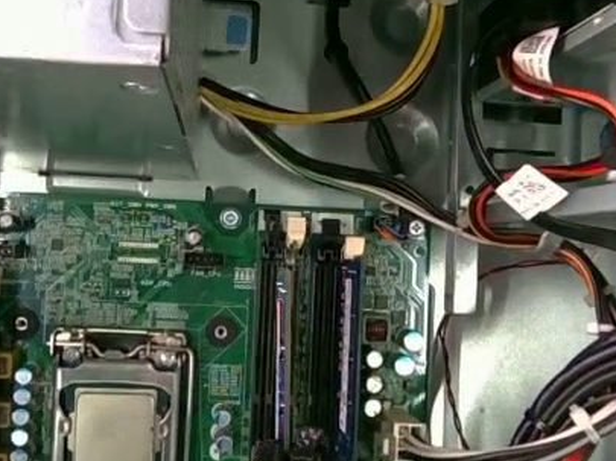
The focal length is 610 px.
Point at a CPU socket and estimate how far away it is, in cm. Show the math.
Pixel: (123, 382)
Edges: (56, 420), (190, 418)
Span in the image = sqrt((190 - 56)^2 + (420 - 418)^2) = 134 px
Actual span ≈ 4.9 cm
Distance = focal length * actual span / span in the image = 610 * 4.9 / 134 = 22.3 cm
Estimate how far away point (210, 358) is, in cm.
23.1
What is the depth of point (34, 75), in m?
0.10
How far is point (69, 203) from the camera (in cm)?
23.0
